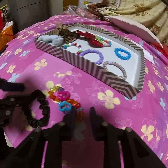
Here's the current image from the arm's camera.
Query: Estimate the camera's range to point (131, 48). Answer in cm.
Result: 25.0 cm
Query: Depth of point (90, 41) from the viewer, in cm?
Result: 22.2 cm
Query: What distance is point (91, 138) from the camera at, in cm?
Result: 10.2 cm
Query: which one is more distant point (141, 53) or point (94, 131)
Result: point (141, 53)
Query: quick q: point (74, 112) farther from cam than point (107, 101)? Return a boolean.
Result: false
